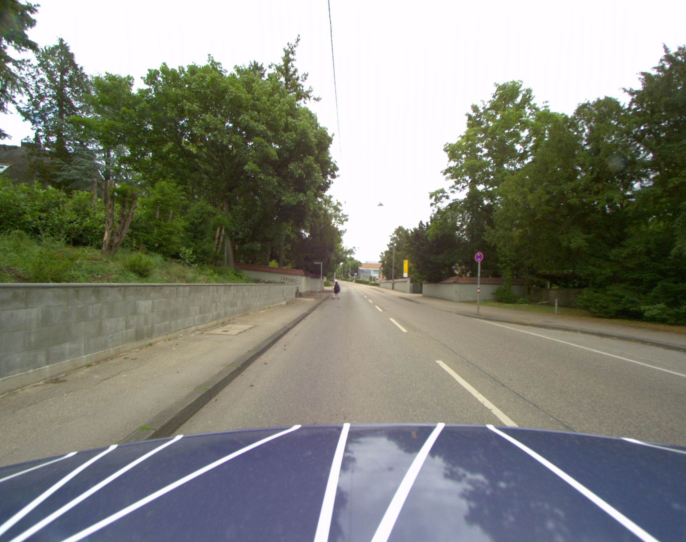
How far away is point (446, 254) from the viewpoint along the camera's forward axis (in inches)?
905

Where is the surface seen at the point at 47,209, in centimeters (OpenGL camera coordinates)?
(-774, 159, -752)

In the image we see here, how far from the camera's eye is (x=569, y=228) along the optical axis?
13.0 metres

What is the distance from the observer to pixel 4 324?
10.5ft

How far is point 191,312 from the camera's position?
6996 millimetres

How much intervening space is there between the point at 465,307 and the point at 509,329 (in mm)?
8137

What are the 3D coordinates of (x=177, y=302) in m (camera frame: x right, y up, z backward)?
(-3.81, -0.74, -6.47)

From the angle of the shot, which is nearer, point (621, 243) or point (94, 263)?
point (94, 263)

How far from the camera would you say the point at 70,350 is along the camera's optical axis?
3970mm

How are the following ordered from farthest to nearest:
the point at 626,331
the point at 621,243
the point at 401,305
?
the point at 401,305
the point at 621,243
the point at 626,331

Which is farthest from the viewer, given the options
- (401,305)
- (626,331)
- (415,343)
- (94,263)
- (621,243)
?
(401,305)

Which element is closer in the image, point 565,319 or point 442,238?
point 565,319

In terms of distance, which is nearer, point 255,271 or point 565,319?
point 565,319

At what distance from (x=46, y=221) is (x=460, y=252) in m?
25.7

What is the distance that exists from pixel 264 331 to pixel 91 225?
5854 mm

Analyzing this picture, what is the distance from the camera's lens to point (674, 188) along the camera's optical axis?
1032 cm

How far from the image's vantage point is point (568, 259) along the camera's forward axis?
1430 cm

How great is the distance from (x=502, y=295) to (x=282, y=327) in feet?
59.7

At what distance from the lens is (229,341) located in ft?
22.6

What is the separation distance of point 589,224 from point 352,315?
466 inches

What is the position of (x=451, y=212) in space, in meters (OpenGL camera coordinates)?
(8.39, 4.44, -21.57)

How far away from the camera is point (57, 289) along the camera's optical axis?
516cm

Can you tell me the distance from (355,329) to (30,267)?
25.4ft
